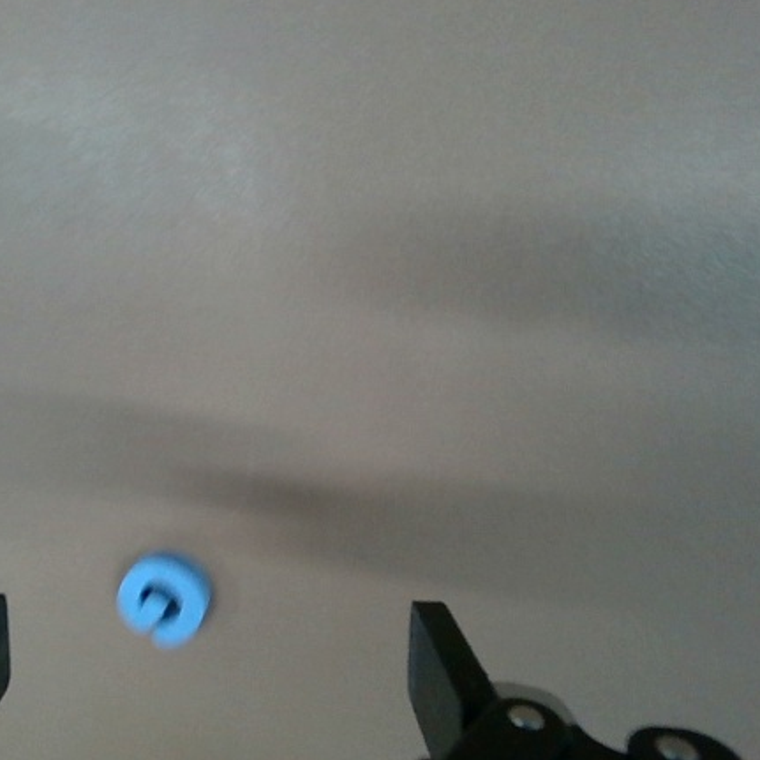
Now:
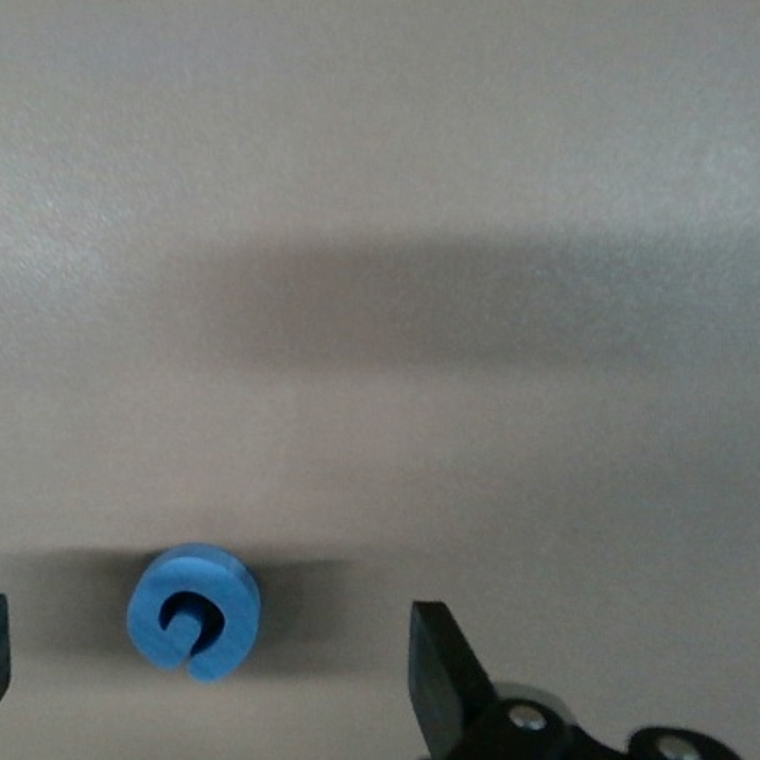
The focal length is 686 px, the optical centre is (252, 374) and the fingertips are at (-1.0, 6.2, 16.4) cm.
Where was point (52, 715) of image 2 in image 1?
[65, 668]
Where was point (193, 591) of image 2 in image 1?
[166, 583]
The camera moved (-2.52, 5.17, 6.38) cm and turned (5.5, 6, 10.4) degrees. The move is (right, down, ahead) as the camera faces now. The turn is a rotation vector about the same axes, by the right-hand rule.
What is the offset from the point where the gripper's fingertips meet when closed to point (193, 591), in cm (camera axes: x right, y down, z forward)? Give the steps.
In image 1: (166, 583)
Lens distortion: small
Without the rotation = (166, 583) rotated by (-5.5, -6, -10.4) degrees = (135, 681)
Shift in y = 681 - 591 = 90 px
Pixels from centre = 681 - 374 = 307 px
Depth = (focal length * move down - pixels from centre * move ahead) / shift = (686 * 5.17 - 307 * 6.38) / 90 = (3546.62 - 1958.66) / 90 = 1587.96 / 90 = 17.6 cm
Right of the camera = (x - centre x) * depth / focal length = (193 - 252) * 17.6 / 686 = -1.5 cm
Down from the camera = (y - centre y) * depth / focal length = (591 - 374) * 17.6 / 686 = 5.6 cm
Offset = (right, down, depth) - fingertips = (-1.5, 5.6, 17.6) - (-1.0, 6.2, 16.4) = (-0.5, -0.6, 1.2) cm
Between the fingers? maybe
